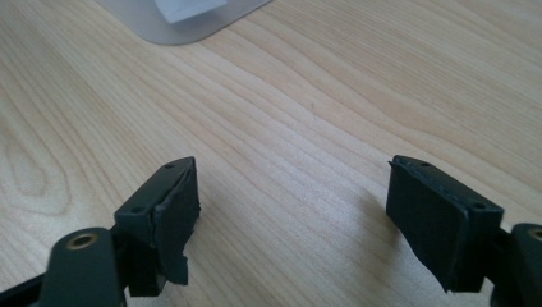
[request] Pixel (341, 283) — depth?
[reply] 9.1 cm
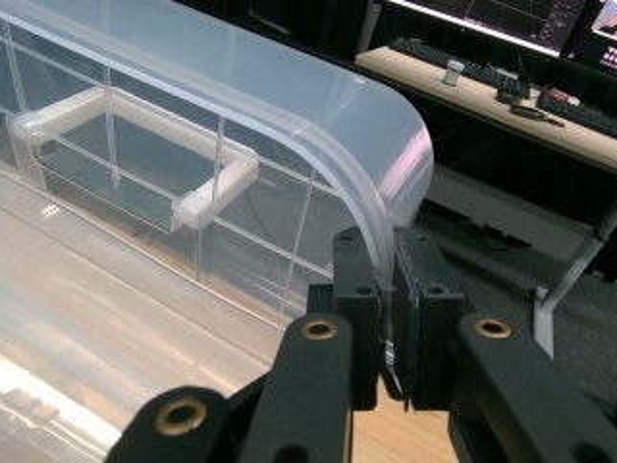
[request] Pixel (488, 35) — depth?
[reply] 130.2 cm
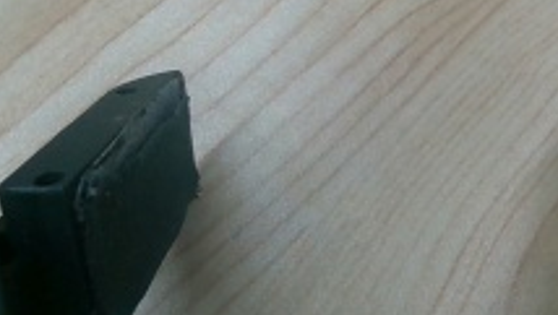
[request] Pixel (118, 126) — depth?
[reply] 7.7 cm
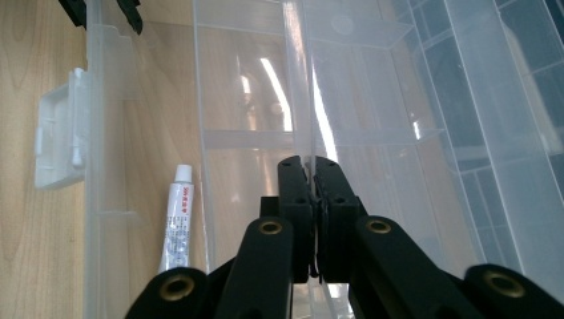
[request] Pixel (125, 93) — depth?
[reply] 27.6 cm
